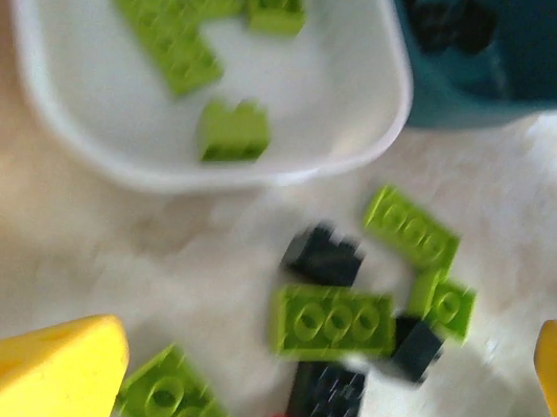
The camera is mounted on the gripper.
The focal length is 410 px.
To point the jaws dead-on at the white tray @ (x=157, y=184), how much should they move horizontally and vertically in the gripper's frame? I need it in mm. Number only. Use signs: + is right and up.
(-63, 8)
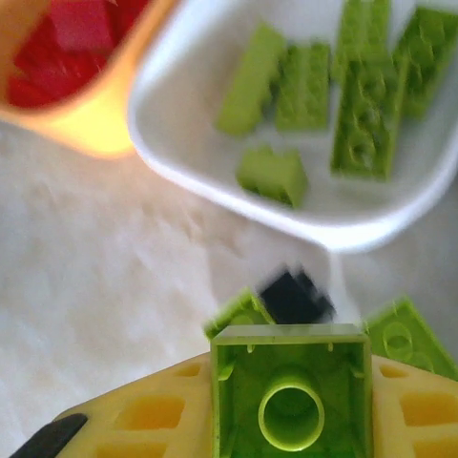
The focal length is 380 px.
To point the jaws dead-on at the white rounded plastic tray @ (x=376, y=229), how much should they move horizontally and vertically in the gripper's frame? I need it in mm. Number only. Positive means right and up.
(36, 12)
